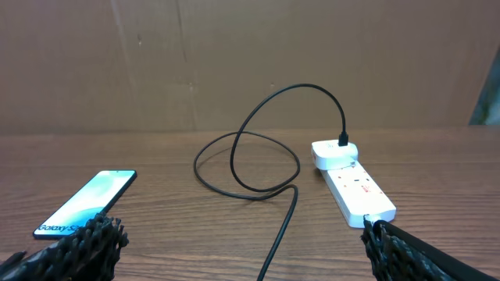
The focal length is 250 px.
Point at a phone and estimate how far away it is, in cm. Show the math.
Location: (84, 203)
Endpoints: (51, 239), (126, 170)
Span in pixels = √((126 - 51)² + (239 - 170)²) = 102 px
True span ≈ 15.7 cm
Distance = focal length · true span / span in pixels = 250 · 15.7 / 102 = 38.5 cm
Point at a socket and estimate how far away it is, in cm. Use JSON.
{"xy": [351, 183], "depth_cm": 36.6}
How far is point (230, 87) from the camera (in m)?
0.594
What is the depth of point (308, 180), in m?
0.425
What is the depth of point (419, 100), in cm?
57.5
